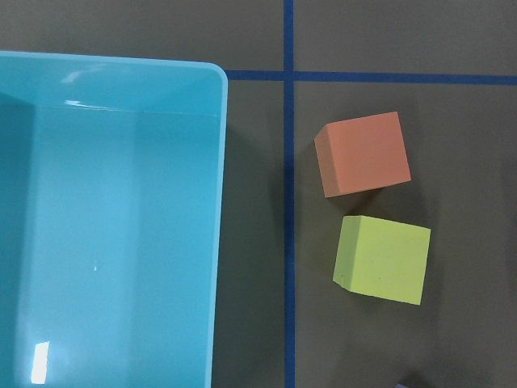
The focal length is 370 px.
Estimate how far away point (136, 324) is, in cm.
35.2
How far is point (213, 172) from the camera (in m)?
0.365
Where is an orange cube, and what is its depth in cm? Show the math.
Location: (361, 151)
Edge pixels: (318, 162), (404, 146)
Size in pixels = sqrt((404 - 318)**2 + (162 - 146)**2) = 87 px
Actual size ~ 7.8 cm
Depth = focal length * actual size / size in pixels = 370 * 7.8 / 87 = 33.2 cm
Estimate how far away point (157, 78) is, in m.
0.293
